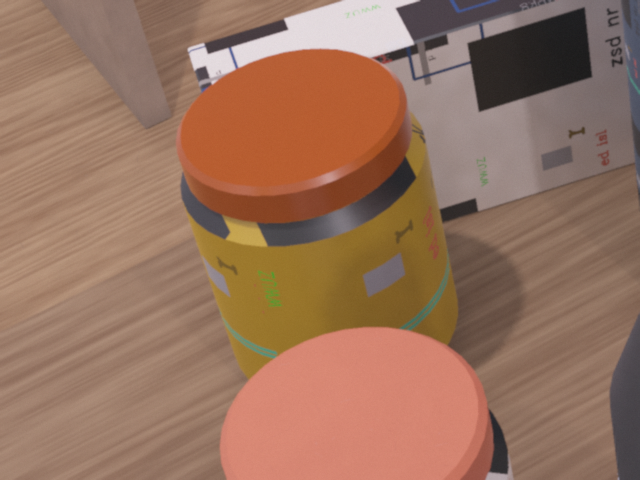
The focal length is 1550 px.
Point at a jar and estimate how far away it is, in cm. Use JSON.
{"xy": [314, 204], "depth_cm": 47.3}
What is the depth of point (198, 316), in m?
0.58
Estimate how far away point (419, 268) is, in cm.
50.6
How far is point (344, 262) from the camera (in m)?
0.48
